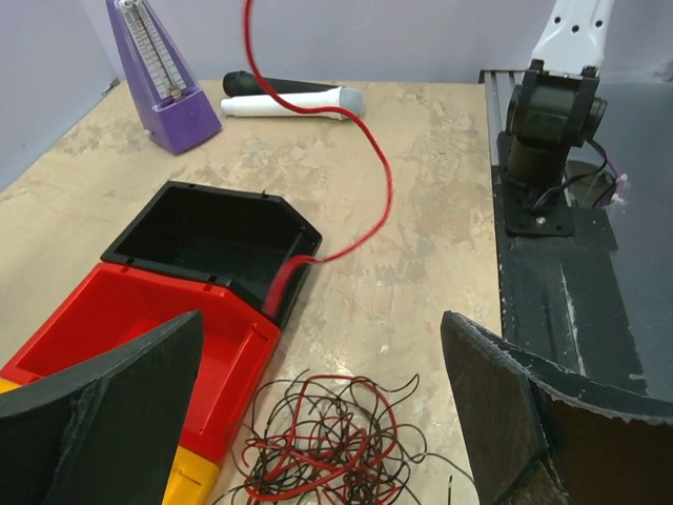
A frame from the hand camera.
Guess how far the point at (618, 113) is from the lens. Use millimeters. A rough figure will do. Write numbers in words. five hundred ninety-two millimetres
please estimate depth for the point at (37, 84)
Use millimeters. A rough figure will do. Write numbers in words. six hundred eighty-one millimetres
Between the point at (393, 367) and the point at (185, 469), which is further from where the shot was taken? the point at (393, 367)
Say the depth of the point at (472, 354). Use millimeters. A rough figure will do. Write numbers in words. one hundred fourteen millimetres
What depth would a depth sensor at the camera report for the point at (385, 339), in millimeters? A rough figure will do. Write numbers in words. three hundred ninety-four millimetres
